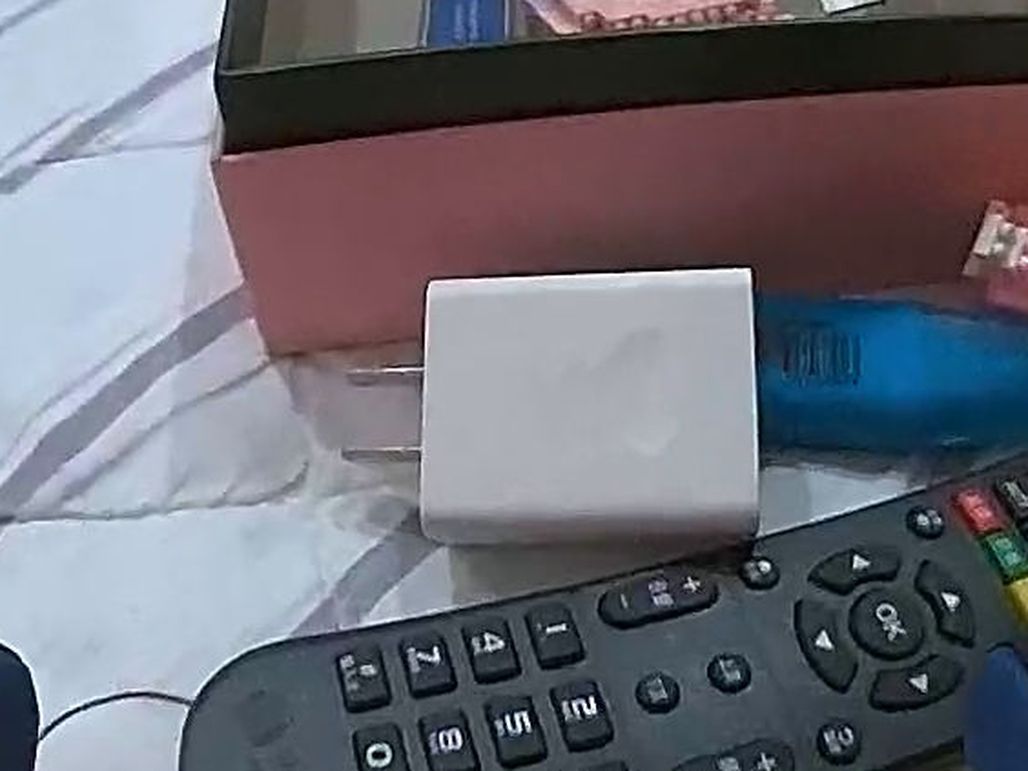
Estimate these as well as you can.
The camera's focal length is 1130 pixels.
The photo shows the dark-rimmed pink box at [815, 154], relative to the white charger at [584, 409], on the right.
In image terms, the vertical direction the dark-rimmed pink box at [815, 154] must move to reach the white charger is down.
